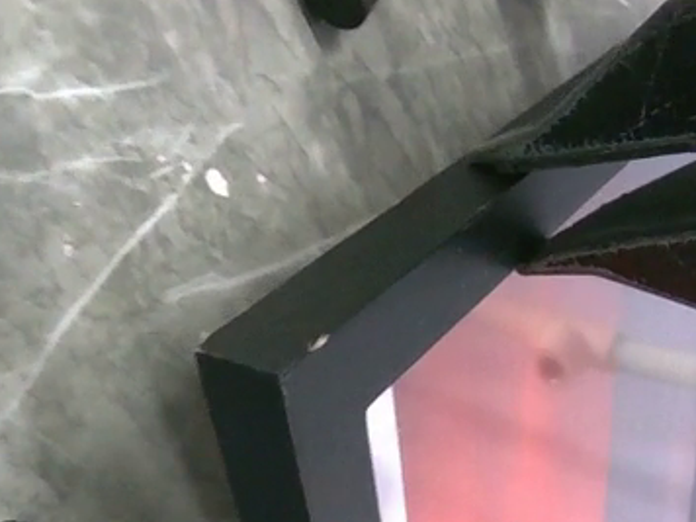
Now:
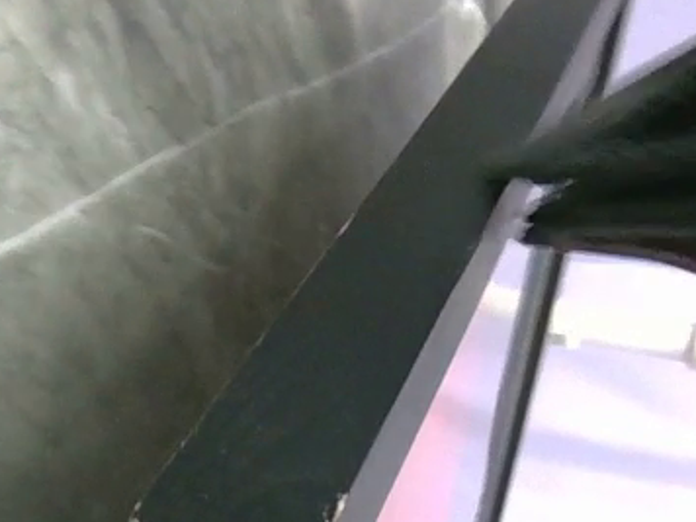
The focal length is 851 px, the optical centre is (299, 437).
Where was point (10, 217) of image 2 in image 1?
[268, 250]
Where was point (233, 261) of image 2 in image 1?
hidden
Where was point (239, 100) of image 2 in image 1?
hidden
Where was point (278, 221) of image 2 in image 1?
hidden
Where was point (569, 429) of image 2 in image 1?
out of view
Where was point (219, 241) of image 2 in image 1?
hidden
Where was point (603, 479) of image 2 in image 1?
out of view
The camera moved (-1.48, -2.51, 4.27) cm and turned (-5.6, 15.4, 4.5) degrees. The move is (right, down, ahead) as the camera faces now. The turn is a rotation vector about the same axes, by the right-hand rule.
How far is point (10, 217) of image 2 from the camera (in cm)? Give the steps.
Match in image 1: (268, 250)
Lens distortion: small
With the camera's turn undone = (268, 250) rotated by (5.6, -15.4, -4.5) degrees = (7, 161)
Parallax in y = 161 − 217 = -56 px
Pixels from centre = 161 − 437 = -276 px
Depth = (focal length × move down − pixels from centre × move ahead) / parallax = (851 × (-2.51) − (-276) × 4.27) / (-56) = (-2136.01 − (-1178.52)) / (-56) = -957.49 / (-56) = 17.1 cm
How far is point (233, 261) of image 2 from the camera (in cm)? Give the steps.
Match in image 1: hidden, so can't triangulate
Depth by eye ≈ 25.1 cm
